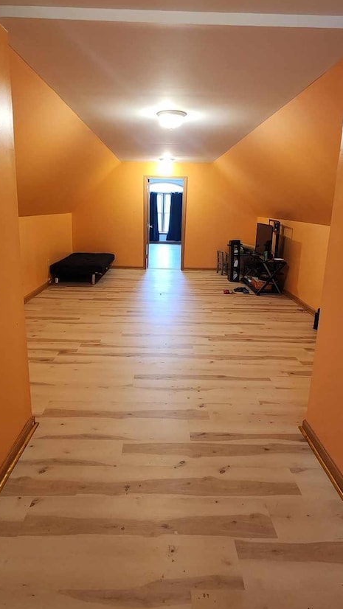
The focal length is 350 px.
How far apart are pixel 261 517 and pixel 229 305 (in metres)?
3.68

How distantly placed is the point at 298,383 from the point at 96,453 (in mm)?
1767

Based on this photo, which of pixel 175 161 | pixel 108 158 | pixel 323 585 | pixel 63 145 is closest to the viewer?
pixel 323 585

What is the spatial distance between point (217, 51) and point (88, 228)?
5.99 m

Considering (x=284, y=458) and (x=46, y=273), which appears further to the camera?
(x=46, y=273)

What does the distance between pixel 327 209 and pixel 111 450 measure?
3534 mm

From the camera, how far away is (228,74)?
7.37 feet

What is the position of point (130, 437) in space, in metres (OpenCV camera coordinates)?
(-0.26, 0.83, 2.25)

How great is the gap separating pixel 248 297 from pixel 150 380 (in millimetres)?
3288

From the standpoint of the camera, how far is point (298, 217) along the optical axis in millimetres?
5354

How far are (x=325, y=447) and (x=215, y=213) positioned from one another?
6147 millimetres

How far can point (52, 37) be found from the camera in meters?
1.74

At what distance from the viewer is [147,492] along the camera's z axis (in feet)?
6.11

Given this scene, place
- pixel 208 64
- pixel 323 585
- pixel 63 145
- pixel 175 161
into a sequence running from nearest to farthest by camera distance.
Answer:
1. pixel 323 585
2. pixel 208 64
3. pixel 63 145
4. pixel 175 161

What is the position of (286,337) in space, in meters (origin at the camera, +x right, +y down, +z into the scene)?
(1.31, 0.36, 4.07)

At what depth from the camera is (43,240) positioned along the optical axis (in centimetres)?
573

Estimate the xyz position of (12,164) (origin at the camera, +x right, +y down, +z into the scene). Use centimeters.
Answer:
(-87, -78, 181)

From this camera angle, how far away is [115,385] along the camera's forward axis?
285 cm

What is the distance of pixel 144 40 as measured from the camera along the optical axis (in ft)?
5.76

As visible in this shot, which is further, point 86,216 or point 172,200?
point 172,200

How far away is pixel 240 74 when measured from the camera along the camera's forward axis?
7.34ft

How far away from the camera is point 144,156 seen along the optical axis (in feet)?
20.7

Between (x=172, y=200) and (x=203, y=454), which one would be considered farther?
(x=172, y=200)
